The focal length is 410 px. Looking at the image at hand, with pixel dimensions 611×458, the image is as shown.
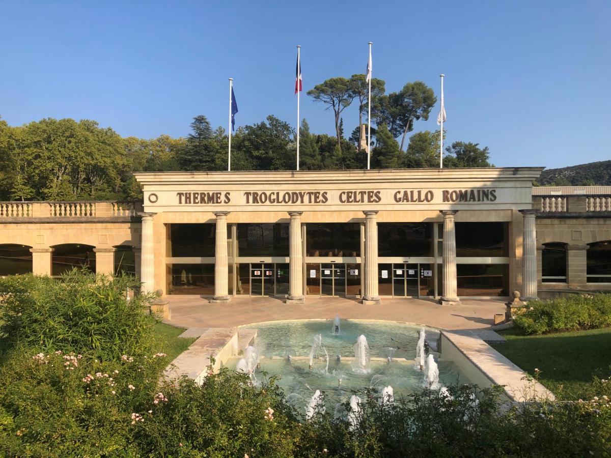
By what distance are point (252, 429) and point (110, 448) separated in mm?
2388

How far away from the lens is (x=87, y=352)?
10.8 metres

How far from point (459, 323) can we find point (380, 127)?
48635 mm

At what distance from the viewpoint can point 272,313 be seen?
24719 mm

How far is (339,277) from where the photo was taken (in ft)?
99.6

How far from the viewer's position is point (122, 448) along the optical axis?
276 inches

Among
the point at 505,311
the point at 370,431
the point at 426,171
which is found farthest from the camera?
the point at 426,171

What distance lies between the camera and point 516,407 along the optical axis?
843 cm

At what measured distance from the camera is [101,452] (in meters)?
6.89

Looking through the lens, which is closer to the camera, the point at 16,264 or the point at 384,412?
the point at 384,412

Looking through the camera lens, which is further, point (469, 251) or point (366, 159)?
point (366, 159)

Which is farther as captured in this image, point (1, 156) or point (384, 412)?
point (1, 156)

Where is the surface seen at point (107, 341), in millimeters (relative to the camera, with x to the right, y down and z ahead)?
(-5428, 3087, 11219)

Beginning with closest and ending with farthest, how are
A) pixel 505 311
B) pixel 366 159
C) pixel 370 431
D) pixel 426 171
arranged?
pixel 370 431
pixel 505 311
pixel 426 171
pixel 366 159

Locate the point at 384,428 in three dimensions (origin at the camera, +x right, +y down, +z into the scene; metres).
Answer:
(1.39, 3.54, 7.26)

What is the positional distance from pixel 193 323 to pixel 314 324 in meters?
6.45

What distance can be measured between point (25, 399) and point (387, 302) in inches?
909

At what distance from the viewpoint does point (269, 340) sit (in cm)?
1903

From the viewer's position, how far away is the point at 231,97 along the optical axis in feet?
105

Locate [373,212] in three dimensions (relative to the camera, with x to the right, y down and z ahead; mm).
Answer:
(4723, -1106, 28266)

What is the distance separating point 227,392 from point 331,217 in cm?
2220

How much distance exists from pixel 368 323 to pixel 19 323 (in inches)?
626

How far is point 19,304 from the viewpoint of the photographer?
42.2ft
